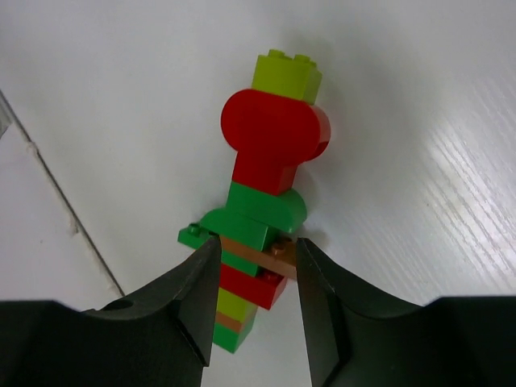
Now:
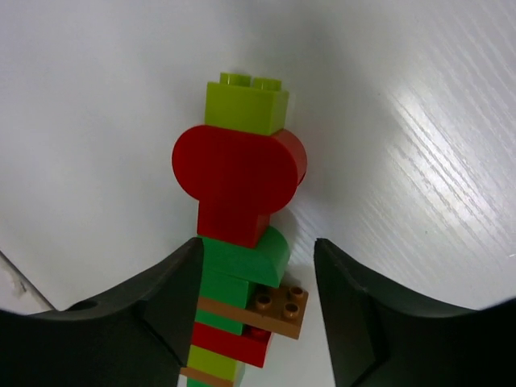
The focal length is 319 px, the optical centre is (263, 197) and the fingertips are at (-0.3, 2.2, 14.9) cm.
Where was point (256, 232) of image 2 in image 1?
[280, 181]
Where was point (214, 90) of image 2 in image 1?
[263, 61]
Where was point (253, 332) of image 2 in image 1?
[266, 275]
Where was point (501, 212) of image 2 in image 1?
[496, 191]
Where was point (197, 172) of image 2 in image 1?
[239, 126]
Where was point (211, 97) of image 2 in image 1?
[259, 67]
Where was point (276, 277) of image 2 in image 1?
[291, 223]
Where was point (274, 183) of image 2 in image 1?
[300, 139]
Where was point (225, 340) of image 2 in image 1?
[241, 281]
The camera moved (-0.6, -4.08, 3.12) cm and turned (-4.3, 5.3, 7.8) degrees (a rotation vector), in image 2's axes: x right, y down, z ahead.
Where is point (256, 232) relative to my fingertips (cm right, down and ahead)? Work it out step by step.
In image 1: (280, 181)
Lens distortion: small
Corrected for the turn = (280, 181) rotated by (4.3, -5.3, -7.8) degrees = (247, 157)
Shift in y = 157 - 232 = -75 px
Pixels from centre = 157 - 197 = -40 px
Depth = (focal length * move down - pixels from centre * move ahead) / shift = (319 * (-4.08) - (-40) * 3.12) / (-75) = (-1301.52 - (-124.8)) / (-75) = -1176.72 / (-75) = 15.7 cm
Right of the camera = (x - centre x) * depth / focal length = (256 - 263) * 15.7 / 319 = -0.3 cm
Down from the camera = (y - centre y) * depth / focal length = (232 - 197) * 15.7 / 319 = 1.7 cm
Offset = (right, down, depth) - fingertips = (-0.3, 1.7, 15.7) - (-0.3, 2.2, 14.9) = (0.0, -0.5, 0.8) cm
Between the fingers? maybe
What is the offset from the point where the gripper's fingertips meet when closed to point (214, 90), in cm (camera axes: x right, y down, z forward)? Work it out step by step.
In image 1: (263, 61)
Lens distortion: small
Corrected for the turn = (263, 61) rotated by (4.3, -5.3, -7.8) degrees = (212, 34)
Shift in y = 34 - 90 = -56 px
Pixels from centre = 34 - 197 = -163 px
Depth = (focal length * move down - pixels from centre * move ahead) / shift = (319 * (-4.08) - (-163) * 3.12) / (-56) = (-1301.52 - (-508.56)) / (-56) = -792.96 / (-56) = 14.2 cm
Right of the camera = (x - centre x) * depth / focal length = (214 - 263) * 14.2 / 319 = -2.2 cm
Down from the camera = (y - centre y) * depth / focal length = (90 - 197) * 14.2 / 319 = -4.8 cm
Offset = (right, down, depth) - fingertips = (-2.2, -4.8, 14.2) - (-0.3, 2.2, 14.9) = (-1.9, -7.0, -0.7) cm
Between the fingers? no
